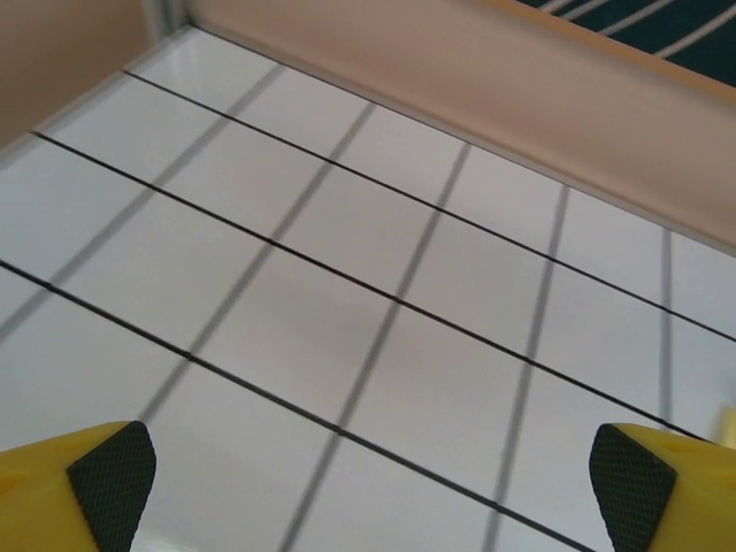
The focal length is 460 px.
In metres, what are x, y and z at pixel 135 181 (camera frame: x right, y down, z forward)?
(-0.174, -0.073, 0.340)

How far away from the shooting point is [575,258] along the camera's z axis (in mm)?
376

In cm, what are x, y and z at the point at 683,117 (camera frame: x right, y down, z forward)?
(26.6, -13.5, 37.7)

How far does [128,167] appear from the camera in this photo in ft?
1.137

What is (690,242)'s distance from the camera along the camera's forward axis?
413mm

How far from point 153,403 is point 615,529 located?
239mm

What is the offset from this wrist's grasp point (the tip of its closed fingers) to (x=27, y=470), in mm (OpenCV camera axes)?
(-55, -4, -23)

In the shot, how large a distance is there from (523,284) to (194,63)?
362 mm

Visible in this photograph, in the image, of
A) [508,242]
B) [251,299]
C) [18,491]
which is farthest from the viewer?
[508,242]

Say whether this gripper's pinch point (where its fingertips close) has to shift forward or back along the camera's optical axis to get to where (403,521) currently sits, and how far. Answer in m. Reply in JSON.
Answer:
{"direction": "forward", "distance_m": 0.151}

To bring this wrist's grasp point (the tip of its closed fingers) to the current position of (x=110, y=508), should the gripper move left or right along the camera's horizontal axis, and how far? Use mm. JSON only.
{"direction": "left", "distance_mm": 47}

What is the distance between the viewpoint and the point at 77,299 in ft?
0.923

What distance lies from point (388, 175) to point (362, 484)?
248 millimetres

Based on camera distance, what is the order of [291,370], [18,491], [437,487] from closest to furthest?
[18,491], [437,487], [291,370]

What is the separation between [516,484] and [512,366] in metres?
0.076

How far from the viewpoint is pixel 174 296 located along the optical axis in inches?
11.56

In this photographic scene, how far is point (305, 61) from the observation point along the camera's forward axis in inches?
18.14

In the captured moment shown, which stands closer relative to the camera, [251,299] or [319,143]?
[251,299]

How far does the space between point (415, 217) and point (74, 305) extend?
0.248m

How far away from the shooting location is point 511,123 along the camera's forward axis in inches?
17.13

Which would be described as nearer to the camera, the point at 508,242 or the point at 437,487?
the point at 437,487

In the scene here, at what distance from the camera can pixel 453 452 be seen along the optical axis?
270mm

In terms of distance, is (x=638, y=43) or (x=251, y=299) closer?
(x=251, y=299)

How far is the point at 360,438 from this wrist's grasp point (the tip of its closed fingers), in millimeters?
181

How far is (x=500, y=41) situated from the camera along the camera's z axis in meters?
0.390

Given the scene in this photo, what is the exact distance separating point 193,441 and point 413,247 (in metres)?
0.202

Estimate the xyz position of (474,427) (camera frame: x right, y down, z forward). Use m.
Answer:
(0.067, 0.092, 0.281)
